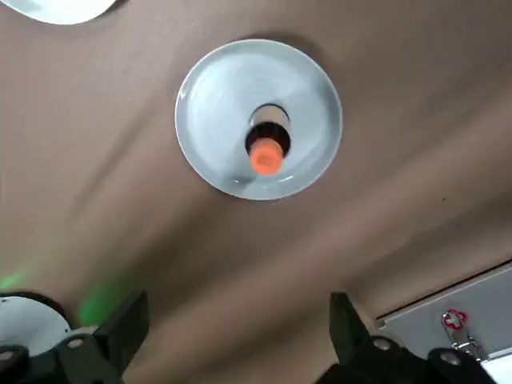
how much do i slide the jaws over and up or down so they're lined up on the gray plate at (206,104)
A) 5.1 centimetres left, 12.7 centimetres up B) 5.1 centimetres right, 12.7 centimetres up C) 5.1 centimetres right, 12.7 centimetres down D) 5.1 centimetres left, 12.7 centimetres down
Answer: A)
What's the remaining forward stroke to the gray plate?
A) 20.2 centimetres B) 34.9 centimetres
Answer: A)
